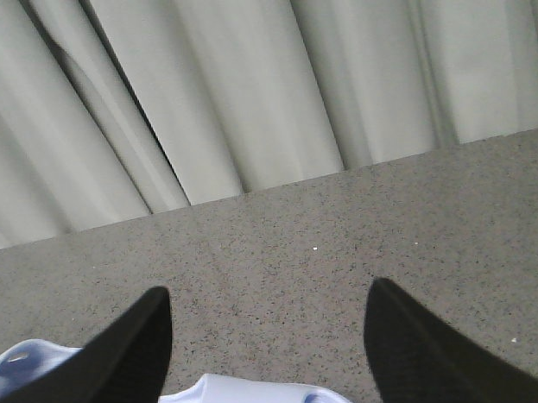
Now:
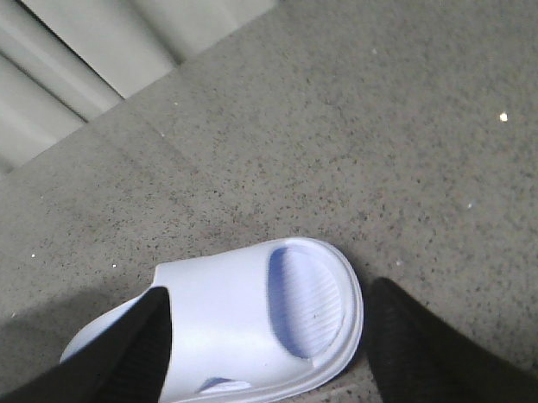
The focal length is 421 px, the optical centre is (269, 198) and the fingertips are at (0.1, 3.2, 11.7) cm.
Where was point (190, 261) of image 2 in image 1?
[233, 379]
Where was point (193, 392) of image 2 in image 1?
out of view
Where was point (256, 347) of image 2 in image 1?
out of view
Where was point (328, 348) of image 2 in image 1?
out of view
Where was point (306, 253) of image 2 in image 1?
out of view
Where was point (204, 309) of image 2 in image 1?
out of view
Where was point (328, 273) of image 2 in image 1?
out of view
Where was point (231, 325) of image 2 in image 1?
out of view
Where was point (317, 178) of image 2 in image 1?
[351, 338]
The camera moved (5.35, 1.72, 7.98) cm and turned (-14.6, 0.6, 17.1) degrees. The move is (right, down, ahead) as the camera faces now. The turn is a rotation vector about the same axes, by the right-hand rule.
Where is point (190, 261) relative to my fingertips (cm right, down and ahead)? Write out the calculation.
Same point in image 1: (233, 379)
Lens distortion: small
Without the rotation = (233, 379) rotated by (14.6, -0.6, -17.1) degrees = (267, 267)
Parallax in x = 267 - 190 = 77 px
Pixels from centre = 267 - 269 = -2 px
Depth = (focal length * move right - pixels from centre * move ahead) / parallax = (421 * 5.35 - (-2) * 7.98) / 77 = (2252.35 - (-15.96)) / 77 = 2268.31 / 77 = 29.5 cm
Right of the camera = (x - centre x) * depth / focal length = (190 - 269) * 29.5 / 421 = -5.5 cm
Down from the camera = (y - centre y) * depth / focal length = (261 - 198) * 29.5 / 421 = 4.4 cm
Offset = (right, down, depth) - fingertips = (-5.5, 4.4, 29.5) - (0.1, 3.2, 11.7) = (-5.6, 1.2, 17.8) cm
Between the fingers? no
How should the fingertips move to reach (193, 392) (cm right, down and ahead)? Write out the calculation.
Same point in image 1: out of view, so can't triangulate
Depth by eye ~ 24.3 cm
Right of the camera = (x - centre x) * depth / focal length = (193 - 269) * 24.3 / 421 = -4.4 cm
Down from the camera = (y - centre y) * depth / focal length = (392 - 198) * 24.3 / 421 = 11.2 cm
Offset = (right, down, depth) - fingertips = (-4.4, 11.2, 24.3) - (0.1, 3.2, 11.7) = (-4.5, 8.0, 12.6) cm
Between the fingers? no
